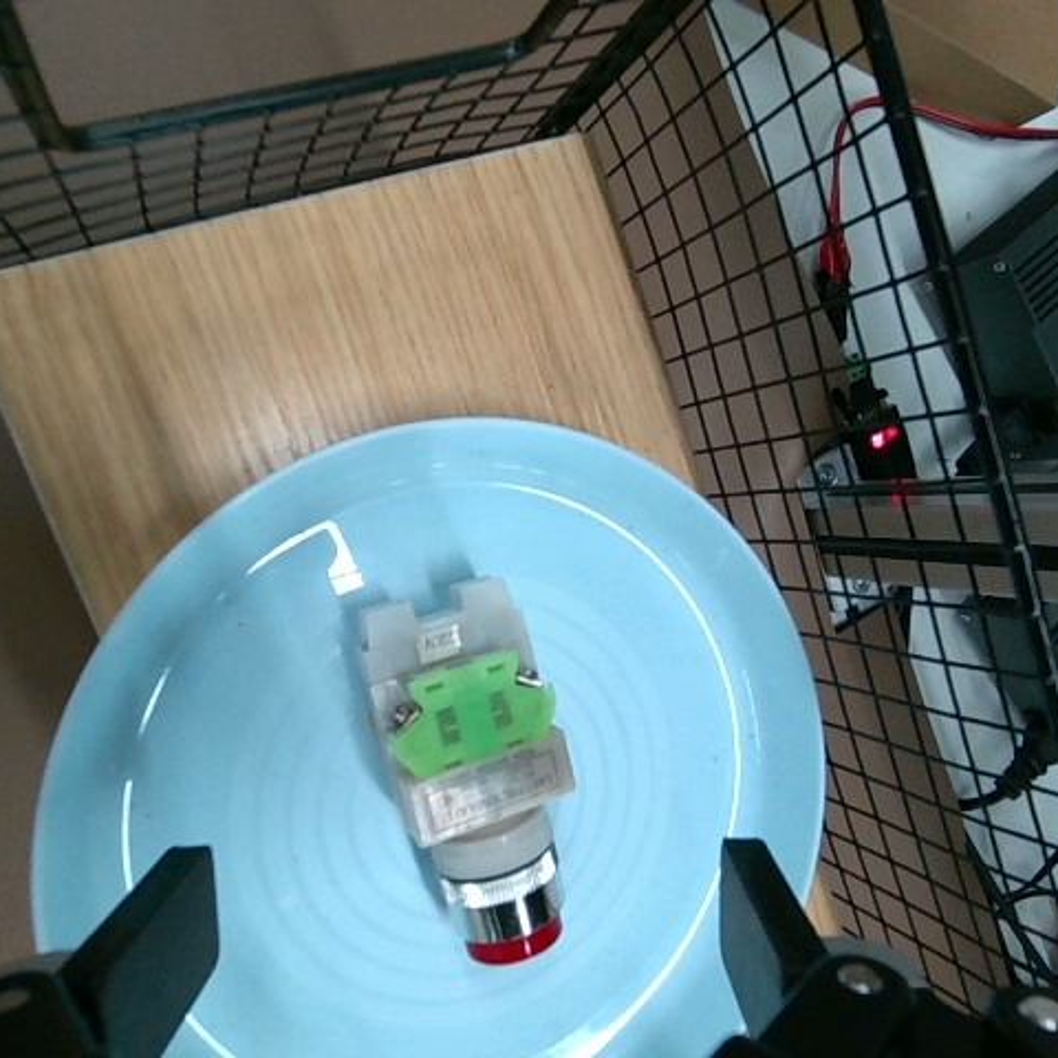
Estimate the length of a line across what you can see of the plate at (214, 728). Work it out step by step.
True span: about 17.8 cm
Edge pixels: (58, 738), (821, 738)
Span in the image = 821 - 58 = 763 px
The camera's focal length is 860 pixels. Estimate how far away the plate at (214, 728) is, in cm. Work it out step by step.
Depth = focal length * true span / span in the image = 860 * 17.8 / 763 = 20.1 cm
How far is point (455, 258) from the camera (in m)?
0.21
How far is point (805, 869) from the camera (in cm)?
22.5
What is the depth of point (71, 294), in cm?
18.1
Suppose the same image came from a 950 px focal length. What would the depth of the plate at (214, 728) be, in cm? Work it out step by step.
Depth = focal length * true span / span in the image = 950 * 17.8 / 763 = 22.2 cm
